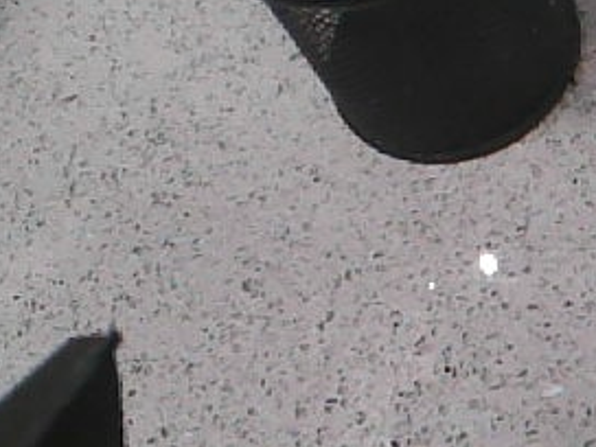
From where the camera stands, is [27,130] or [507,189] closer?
[507,189]

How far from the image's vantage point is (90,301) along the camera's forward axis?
348 millimetres

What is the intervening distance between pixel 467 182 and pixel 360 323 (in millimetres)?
52

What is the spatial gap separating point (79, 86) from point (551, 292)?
18.6cm

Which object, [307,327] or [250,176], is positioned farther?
[250,176]

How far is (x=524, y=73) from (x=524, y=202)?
0.04 m

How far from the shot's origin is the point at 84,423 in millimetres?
103

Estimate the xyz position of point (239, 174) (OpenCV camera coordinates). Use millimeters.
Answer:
(-18, -16, 346)

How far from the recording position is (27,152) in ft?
1.26

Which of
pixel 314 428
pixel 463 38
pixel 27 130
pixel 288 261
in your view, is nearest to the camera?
pixel 463 38

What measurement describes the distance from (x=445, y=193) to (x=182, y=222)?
0.09 m

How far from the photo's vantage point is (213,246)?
339mm

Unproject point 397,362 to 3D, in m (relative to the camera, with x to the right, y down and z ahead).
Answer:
(0.028, 0.038, 0.302)

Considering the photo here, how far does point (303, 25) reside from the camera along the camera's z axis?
0.860 feet

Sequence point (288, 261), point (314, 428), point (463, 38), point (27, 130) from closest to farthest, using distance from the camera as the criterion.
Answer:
point (463, 38)
point (314, 428)
point (288, 261)
point (27, 130)

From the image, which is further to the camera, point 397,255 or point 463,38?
point 397,255

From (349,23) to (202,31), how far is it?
13.5 cm

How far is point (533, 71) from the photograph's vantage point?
0.29m

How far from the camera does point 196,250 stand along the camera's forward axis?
0.34 meters

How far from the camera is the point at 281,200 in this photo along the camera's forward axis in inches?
13.26

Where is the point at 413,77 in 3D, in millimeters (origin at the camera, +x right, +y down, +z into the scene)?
(30, -38, 275)

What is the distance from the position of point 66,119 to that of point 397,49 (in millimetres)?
160

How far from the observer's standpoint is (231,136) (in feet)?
1.16
